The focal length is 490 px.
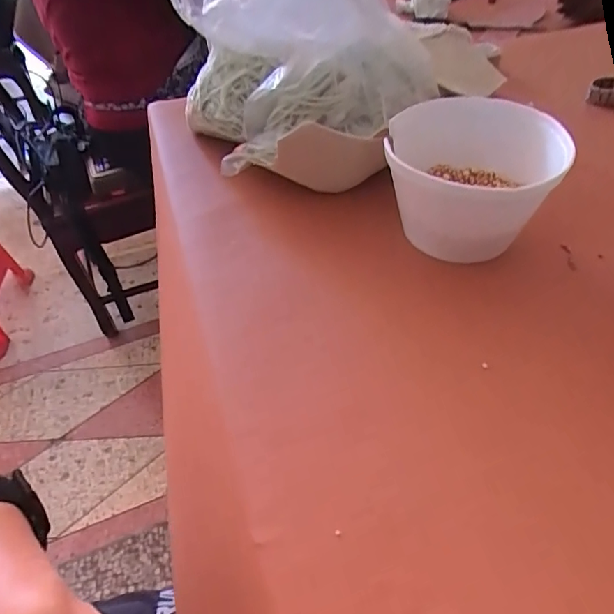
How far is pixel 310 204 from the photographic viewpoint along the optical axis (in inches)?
17.28

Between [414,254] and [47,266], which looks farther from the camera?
[47,266]

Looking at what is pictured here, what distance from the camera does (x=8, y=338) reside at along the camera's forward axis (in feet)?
4.38

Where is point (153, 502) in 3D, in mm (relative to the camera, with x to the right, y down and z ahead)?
(-326, 414, 1043)

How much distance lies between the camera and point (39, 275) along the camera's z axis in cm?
150.6

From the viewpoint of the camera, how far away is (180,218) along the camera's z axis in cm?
43.2

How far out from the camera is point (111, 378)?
1.25 meters

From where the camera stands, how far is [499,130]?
0.39 metres

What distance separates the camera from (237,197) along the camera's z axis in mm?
440

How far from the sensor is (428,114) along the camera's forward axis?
1.230 ft

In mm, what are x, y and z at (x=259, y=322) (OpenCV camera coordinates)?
(-42, 14, 435)

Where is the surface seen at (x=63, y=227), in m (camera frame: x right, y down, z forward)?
(-0.533, -0.174, 1.078)

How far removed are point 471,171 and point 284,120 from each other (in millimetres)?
166

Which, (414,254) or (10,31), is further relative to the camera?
(10,31)

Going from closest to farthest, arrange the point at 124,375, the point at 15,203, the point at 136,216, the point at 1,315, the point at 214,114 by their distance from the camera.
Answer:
the point at 214,114, the point at 136,216, the point at 124,375, the point at 1,315, the point at 15,203

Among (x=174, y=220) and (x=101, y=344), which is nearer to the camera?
(x=174, y=220)

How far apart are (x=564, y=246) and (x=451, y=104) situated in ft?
0.46

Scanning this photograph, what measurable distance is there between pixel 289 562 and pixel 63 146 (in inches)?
40.89

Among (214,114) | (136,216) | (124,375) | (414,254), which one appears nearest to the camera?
(414,254)

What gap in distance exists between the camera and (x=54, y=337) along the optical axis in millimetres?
1357

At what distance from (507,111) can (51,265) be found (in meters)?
1.42

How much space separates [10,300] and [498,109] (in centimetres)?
146.8

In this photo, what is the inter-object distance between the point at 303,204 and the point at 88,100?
0.79 m
